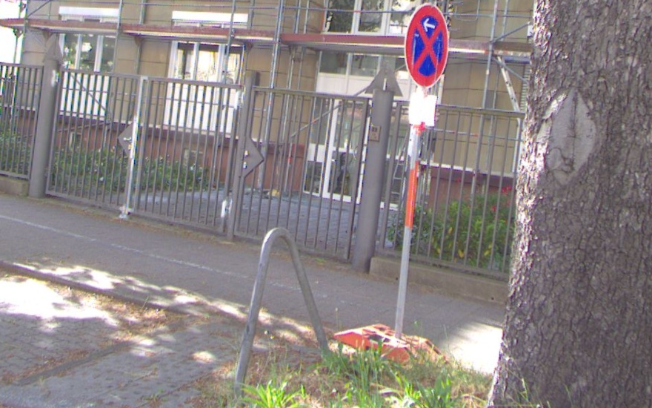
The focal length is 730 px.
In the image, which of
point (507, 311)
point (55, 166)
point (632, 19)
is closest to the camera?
point (632, 19)

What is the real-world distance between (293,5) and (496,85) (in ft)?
15.6

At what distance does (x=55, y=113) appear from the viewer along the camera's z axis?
10.8 meters

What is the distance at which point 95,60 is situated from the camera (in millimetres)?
18079

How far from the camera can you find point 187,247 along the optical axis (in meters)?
8.79

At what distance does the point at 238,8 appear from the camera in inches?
585

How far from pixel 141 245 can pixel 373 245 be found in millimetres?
2694

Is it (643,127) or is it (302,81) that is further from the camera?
(302,81)

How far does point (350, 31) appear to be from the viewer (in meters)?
16.2

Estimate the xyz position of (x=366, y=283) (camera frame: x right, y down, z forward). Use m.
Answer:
(0.43, 0.82, 8.07)

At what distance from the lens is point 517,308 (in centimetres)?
771

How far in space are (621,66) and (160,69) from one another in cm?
1509

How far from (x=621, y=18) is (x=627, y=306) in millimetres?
1191

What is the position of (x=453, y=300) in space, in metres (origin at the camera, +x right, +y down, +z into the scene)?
(1.31, 0.95, 7.75)

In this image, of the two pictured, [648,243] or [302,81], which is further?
[302,81]

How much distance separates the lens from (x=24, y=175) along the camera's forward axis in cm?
1114

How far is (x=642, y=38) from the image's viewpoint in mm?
3195

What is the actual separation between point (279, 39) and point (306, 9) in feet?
5.41

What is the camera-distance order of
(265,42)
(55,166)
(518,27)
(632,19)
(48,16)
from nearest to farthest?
(632,19) < (55,166) < (518,27) < (265,42) < (48,16)

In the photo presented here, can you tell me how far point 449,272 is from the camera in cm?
824

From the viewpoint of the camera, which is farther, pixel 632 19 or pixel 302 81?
pixel 302 81

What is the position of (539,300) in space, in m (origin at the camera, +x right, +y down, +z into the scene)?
(2.16, 0.93, 7.68)

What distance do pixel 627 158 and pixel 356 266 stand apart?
544cm
